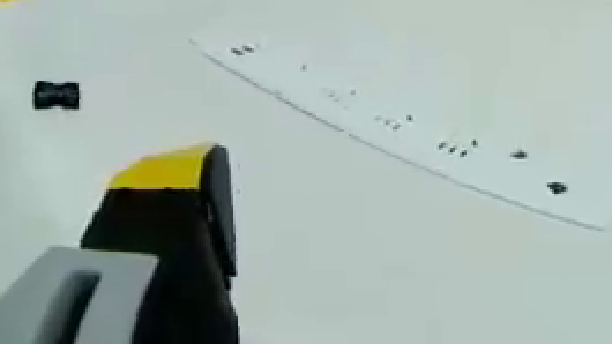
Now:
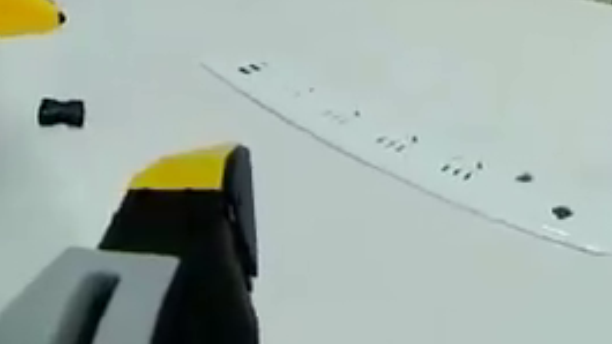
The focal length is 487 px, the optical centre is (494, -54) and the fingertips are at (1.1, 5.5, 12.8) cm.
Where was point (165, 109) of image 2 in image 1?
[156, 91]
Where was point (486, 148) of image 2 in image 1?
[481, 128]
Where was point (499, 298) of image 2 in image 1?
[500, 272]
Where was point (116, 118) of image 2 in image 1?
[110, 101]
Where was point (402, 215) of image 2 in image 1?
[401, 192]
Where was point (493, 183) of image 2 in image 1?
[487, 160]
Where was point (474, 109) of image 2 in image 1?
[465, 90]
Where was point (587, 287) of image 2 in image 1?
[581, 261]
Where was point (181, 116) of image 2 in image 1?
[176, 98]
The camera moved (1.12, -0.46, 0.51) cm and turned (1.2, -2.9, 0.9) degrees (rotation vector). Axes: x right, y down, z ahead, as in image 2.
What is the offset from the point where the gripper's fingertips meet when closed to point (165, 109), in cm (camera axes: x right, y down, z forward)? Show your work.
Same point in image 1: (156, 91)
Lens distortion: too large to triangulate
Depth by eye ≈ 22.3 cm
Right of the camera ≈ -19.1 cm
Down from the camera ≈ 9.5 cm
Offset = (right, down, depth) - fingertips = (-19.1, 9.5, 22.3) - (1.1, 5.5, 12.8) = (-20.2, 4.0, 9.5) cm
Would the fingertips close on that exact spot? no
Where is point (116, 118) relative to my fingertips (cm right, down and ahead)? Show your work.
Same point in image 1: (110, 101)
Lens distortion: too large to triangulate
Depth by eye ≈ 19.6 cm
Right of the camera ≈ -20.9 cm
Down from the camera ≈ 9.6 cm
Offset = (right, down, depth) - fingertips = (-20.9, 9.6, 19.6) - (1.1, 5.5, 12.8) = (-22.0, 4.1, 6.8) cm
Would the fingertips close on that exact spot? no
